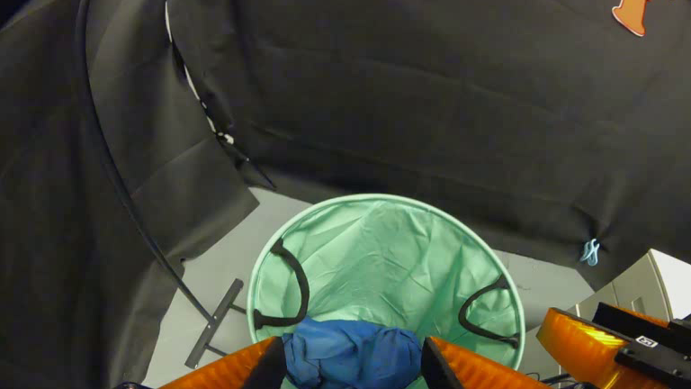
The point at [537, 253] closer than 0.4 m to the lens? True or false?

false

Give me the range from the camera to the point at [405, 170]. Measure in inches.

about 34.8 in

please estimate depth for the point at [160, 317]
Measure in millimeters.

about 637 mm

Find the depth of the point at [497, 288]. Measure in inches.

about 14.3 in

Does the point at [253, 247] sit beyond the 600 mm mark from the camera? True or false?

true

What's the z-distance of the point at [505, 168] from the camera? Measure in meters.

about 0.762 m

